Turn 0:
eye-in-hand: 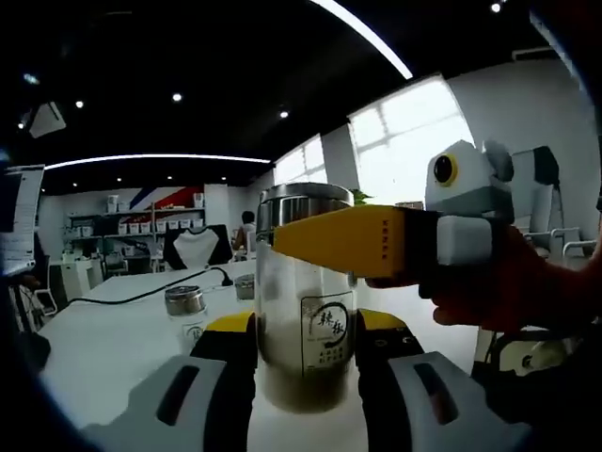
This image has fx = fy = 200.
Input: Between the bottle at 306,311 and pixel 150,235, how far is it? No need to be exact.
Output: 200 in.
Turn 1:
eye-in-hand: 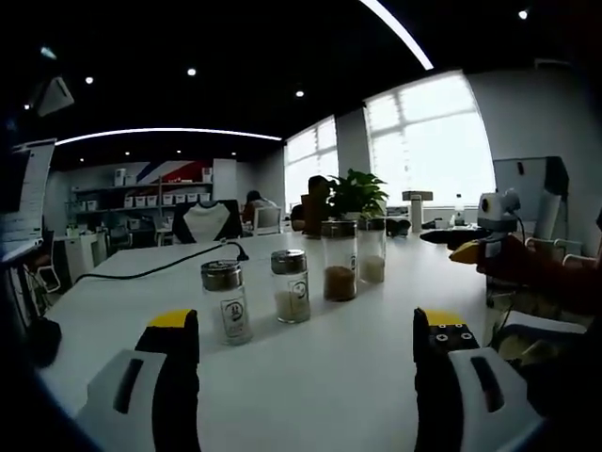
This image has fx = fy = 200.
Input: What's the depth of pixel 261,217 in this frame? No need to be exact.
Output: 104 in.
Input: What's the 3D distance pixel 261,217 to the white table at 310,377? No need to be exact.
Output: 103 in.
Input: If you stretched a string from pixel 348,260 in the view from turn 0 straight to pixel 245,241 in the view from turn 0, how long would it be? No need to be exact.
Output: 108 in.
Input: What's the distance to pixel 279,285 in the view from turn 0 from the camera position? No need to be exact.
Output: 3 in.
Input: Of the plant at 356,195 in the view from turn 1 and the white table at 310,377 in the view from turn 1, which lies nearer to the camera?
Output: The white table.
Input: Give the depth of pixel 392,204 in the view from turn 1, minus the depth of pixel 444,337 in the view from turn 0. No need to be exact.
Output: 93 in.
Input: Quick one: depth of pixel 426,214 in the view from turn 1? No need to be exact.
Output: 82 in.
